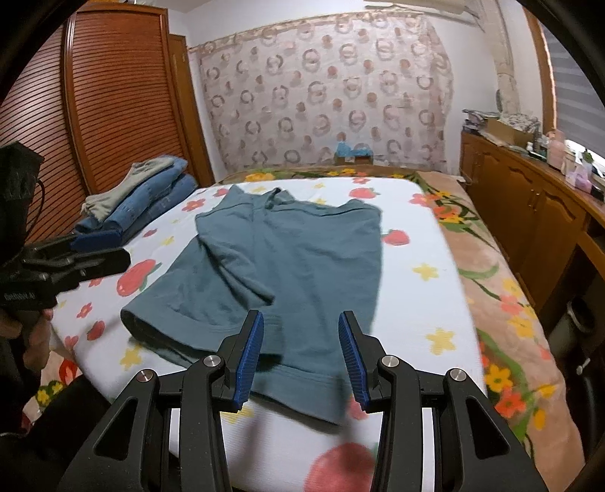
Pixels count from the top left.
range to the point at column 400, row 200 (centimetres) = 36.7
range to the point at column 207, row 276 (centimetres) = 24.6
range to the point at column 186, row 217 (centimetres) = 40.9
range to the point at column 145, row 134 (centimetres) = 84.7
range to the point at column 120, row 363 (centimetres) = 17.9
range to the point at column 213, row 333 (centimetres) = 18.1
